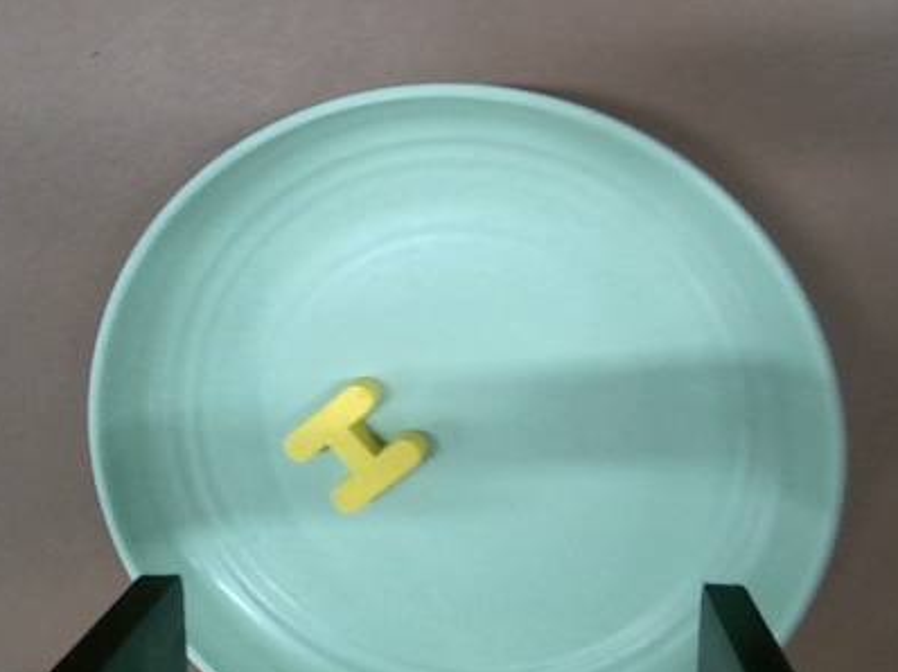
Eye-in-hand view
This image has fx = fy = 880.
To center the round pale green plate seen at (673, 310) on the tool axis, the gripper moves 6 cm right and 5 cm up.
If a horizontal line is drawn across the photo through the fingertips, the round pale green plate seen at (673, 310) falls above it.
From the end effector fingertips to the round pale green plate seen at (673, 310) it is 11 cm.
